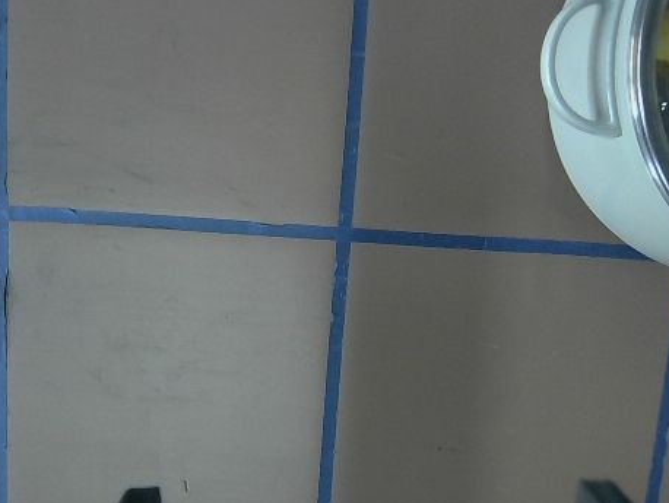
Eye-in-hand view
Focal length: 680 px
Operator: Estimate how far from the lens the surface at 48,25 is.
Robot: 44.7 cm.
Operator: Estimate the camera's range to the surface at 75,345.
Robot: 47.7 cm.
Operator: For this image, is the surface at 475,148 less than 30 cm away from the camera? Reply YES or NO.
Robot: NO.
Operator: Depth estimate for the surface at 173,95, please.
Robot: 45.5 cm.
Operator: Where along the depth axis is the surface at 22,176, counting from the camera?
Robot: 46.1 cm.
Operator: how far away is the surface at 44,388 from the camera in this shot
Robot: 48.1 cm.
